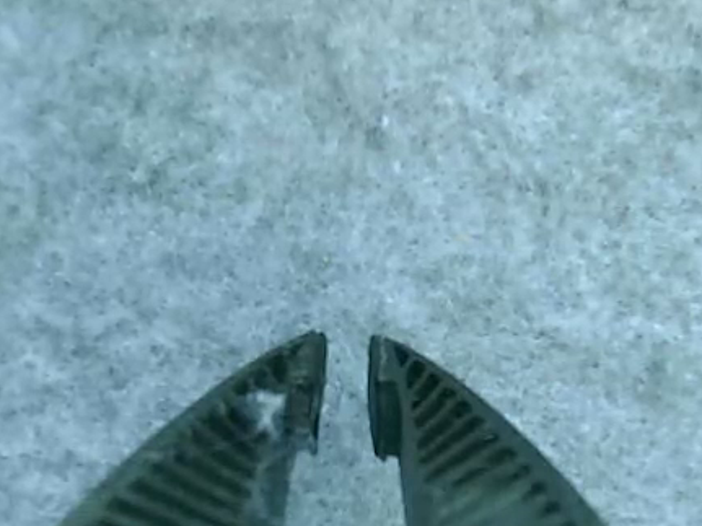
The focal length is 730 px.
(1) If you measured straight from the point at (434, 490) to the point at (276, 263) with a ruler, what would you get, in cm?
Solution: roughly 6.6 cm
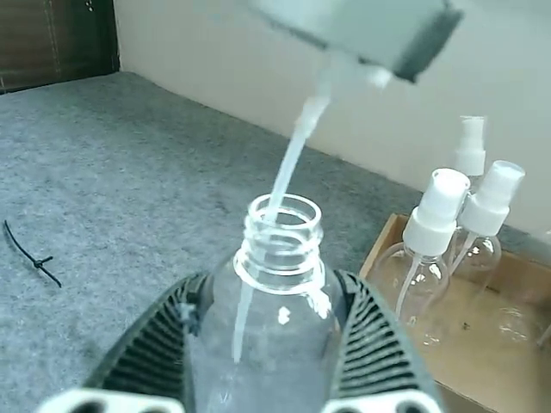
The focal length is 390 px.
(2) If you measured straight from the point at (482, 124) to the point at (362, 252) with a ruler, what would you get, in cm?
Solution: roughly 15.2 cm
